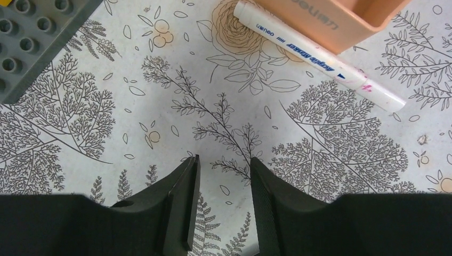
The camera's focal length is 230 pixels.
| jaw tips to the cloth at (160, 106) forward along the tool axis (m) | 0.027 |
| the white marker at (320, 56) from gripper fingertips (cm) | 8.8 |
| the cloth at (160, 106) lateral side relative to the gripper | left |
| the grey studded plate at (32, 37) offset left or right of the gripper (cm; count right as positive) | -11.7 |
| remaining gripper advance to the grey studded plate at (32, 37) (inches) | 2.0 |
